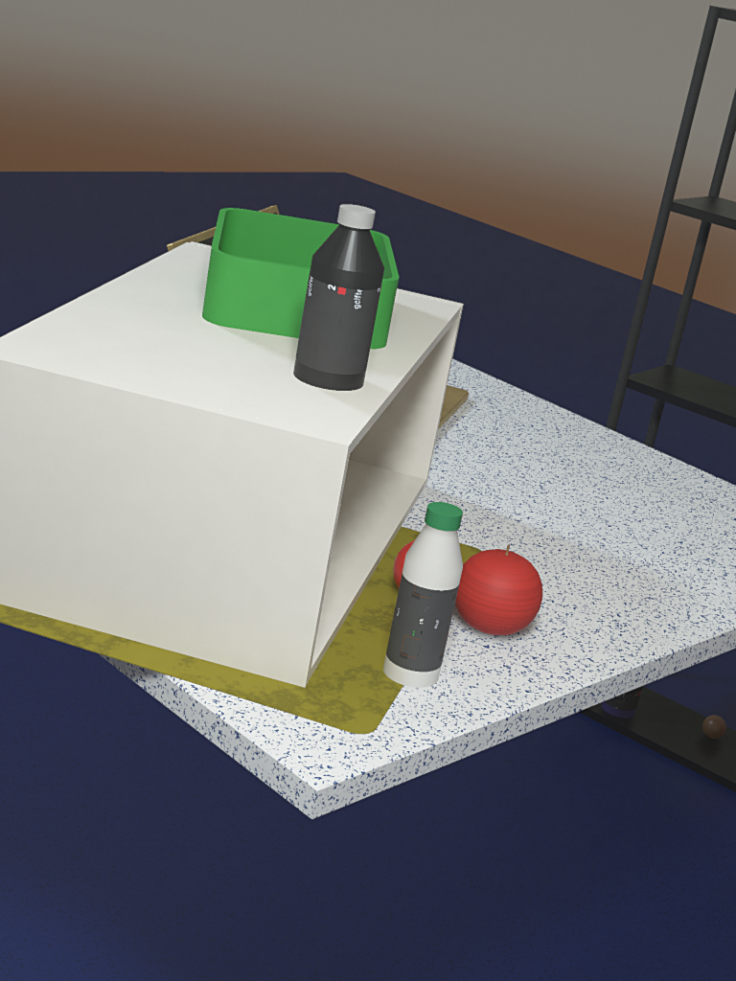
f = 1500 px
Question: Does the spot at column 276, row 485 lie beyond 0.63 meters of the camera?
a) Yes
b) No
Answer: a

Question: I want to know how far the bottle at pixel column 425, row 600 is from the camera.
a) 2.02 meters
b) 1.24 meters
Answer: b

Question: What's the camera depth reading for the spot at column 56, row 452?
a) 1.22 meters
b) 0.67 meters
Answer: a

Question: Which is farther away in this picture, the spot at column 167, row 293 or the spot at column 264, row 564?
a) the spot at column 167, row 293
b) the spot at column 264, row 564
Answer: a

Question: What distance is there between the bottle at pixel column 425, row 600 and the spot at column 56, row 452?
a) 0.17 meters
b) 0.33 meters
c) 0.09 meters
d) 0.04 meters
Answer: b

Question: Say the depth of the spot at column 315, row 288.
a) 1.26 meters
b) 2.15 meters
c) 3.68 meters
d) 6.28 meters
Answer: a

Question: How far does the spot at column 343, row 864 lie from the point of view of this shot?
a) 0.56 meters
b) 1.12 meters
c) 2.23 meters
d) 4.45 meters
Answer: c

